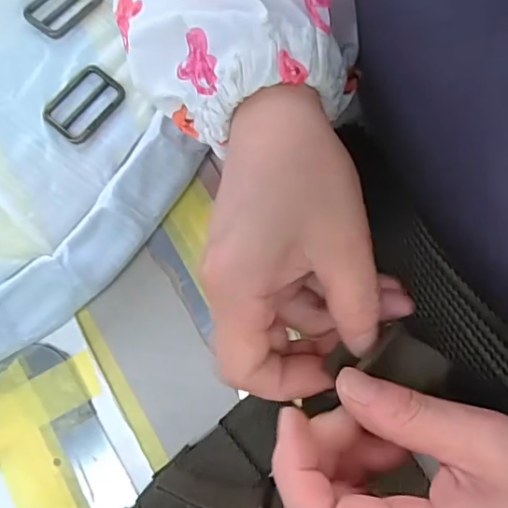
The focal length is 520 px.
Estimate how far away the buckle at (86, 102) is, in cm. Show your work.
Edge pixels: (109, 75), (58, 132)
True size ≈ 4.3 cm
Apparent size = sqrt((109 - 58)^2 + (132 - 75)^2) = 76 px
Distance from the camera = focal length * true size / apparent size = 520 * 4.3 / 76 = 29.4 cm
